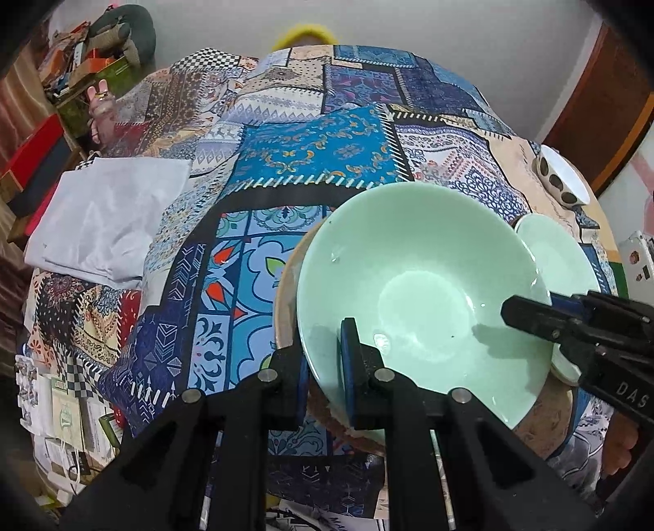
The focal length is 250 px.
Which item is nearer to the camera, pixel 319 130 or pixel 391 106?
pixel 319 130

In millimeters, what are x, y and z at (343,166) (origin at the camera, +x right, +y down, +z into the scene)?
(16, -100, 244)

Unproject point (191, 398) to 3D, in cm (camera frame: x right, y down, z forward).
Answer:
(-4.3, 4.2, 6.2)

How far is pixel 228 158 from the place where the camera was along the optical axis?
13.56 inches

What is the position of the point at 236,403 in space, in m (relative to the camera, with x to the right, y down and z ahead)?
(-0.027, 0.042, 0.063)

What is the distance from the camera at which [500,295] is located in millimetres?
134

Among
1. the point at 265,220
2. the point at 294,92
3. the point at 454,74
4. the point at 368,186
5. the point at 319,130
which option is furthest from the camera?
the point at 454,74

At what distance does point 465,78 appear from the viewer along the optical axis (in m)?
1.16

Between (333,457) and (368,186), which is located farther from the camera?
(368,186)

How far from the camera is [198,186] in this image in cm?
32.7

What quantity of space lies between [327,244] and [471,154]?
28.3 centimetres

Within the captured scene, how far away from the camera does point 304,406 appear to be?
0.07 metres

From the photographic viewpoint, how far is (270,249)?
19.1 cm

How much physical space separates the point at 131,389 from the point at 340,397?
6.92 inches

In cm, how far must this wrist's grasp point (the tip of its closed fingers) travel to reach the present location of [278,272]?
6.8

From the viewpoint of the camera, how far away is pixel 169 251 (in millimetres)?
222

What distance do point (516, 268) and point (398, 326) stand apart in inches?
3.40

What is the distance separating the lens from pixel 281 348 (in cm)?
9.6

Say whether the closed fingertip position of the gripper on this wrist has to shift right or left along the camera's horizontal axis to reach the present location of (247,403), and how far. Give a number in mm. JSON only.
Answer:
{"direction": "left", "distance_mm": 24}

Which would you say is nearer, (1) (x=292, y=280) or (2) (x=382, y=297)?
(1) (x=292, y=280)

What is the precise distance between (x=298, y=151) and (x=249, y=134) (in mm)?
216

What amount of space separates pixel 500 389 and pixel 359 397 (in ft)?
0.32

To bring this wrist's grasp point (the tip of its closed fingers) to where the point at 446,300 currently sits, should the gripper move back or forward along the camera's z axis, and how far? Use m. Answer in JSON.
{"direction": "forward", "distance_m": 0.019}

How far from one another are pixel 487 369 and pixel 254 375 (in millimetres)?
132

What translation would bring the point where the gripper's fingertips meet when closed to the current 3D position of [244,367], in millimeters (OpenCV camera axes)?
(-54, 32, 17)

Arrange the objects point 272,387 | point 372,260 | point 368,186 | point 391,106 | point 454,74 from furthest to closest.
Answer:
point 454,74 → point 391,106 → point 368,186 → point 372,260 → point 272,387

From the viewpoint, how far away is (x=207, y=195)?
289 millimetres
